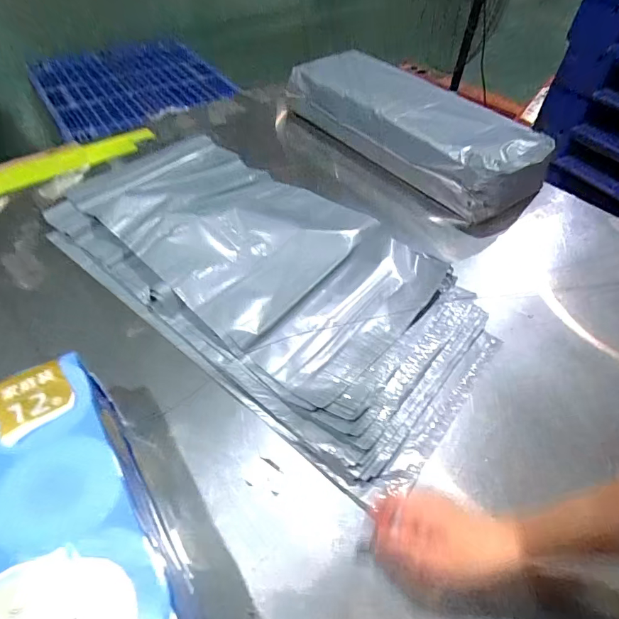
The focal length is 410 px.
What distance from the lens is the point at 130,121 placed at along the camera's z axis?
7.477 ft

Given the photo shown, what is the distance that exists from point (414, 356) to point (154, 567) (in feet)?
1.33

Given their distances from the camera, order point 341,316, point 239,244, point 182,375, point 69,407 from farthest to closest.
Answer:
point 239,244 > point 341,316 > point 182,375 > point 69,407

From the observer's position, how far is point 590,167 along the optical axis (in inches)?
65.48

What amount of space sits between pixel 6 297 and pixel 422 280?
677 millimetres

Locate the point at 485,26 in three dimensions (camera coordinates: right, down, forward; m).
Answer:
(0.748, -1.204, 1.738)

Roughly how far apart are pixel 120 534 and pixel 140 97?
9.027 feet

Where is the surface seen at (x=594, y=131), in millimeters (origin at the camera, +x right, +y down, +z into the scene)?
(1160, -724, 1663)

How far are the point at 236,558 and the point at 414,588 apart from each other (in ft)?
0.61

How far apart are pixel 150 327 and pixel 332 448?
1.080 feet

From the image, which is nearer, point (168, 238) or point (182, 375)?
point (182, 375)

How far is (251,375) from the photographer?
0.56 m

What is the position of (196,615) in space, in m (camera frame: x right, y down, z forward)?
(-0.108, 0.294, 0.391)

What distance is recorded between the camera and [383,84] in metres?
0.91

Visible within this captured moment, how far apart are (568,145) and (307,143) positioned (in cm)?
131.3

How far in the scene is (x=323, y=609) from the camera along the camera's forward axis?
0.41 meters

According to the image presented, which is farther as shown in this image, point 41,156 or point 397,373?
point 41,156

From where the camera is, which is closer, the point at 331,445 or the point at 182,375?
the point at 331,445

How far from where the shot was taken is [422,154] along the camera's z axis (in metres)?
0.81

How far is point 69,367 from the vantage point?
0.45 metres

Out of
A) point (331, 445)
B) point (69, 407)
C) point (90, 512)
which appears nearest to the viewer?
point (90, 512)

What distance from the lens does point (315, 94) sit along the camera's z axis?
98.4 cm

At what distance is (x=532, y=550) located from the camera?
36.5 centimetres
